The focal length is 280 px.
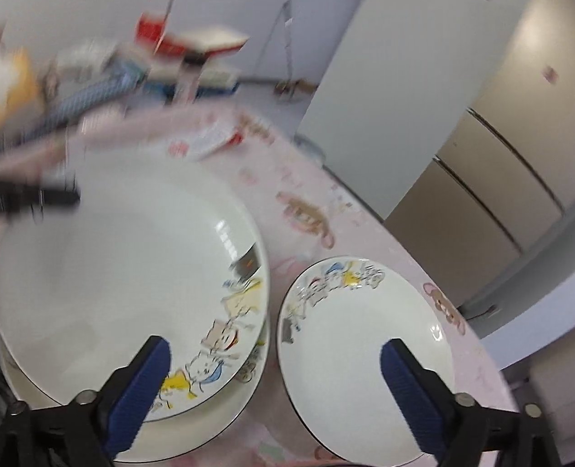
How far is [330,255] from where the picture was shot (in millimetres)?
321

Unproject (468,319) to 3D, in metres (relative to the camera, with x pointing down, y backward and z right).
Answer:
(0.479, -1.350, 1.092)

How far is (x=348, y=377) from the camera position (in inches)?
8.87

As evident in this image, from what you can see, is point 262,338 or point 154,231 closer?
point 262,338

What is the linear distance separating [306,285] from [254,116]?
0.364m

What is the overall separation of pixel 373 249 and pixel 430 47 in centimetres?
150.6

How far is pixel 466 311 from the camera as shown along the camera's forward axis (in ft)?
4.829

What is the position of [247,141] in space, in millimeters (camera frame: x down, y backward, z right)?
(-145, -420, -61)

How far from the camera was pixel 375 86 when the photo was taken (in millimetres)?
1486

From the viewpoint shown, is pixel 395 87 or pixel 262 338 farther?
pixel 395 87

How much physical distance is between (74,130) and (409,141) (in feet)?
5.339

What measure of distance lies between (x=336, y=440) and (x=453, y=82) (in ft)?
5.443

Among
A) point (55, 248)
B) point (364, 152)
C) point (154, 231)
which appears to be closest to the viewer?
point (55, 248)

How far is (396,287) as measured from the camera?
29.3 centimetres

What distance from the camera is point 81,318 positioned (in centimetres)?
15.9

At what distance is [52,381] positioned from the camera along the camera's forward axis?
0.110 metres

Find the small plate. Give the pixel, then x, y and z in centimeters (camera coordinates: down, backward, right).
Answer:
(365, 368), at (12.7, -23.8, 7.7)

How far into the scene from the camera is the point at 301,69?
311.2cm
